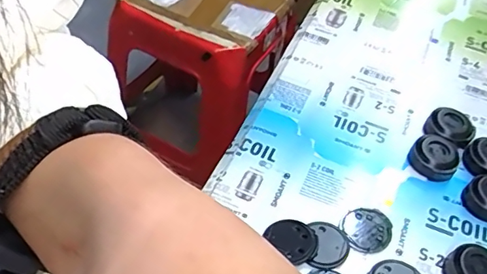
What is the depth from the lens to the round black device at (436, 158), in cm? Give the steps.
Edges: (414, 143), (455, 171)
Physical span across the line of sight ≈ 3.3 cm
Span in the image = √((455 − 414)² + (171 − 143)²) = 50 px
Focal length ≈ 500 px
Depth = focal length × physical span / span in the image = 500 × 3.3 / 50 = 33.0 cm
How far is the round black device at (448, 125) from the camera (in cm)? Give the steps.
Edges: (427, 118), (474, 136)
Physical span across the line of sight ≈ 3.4 cm
Span in the image = √((474 − 427)² + (136 − 118)²) = 50 px
Depth = focal length × physical span / span in the image = 500 × 3.4 / 50 = 34.0 cm
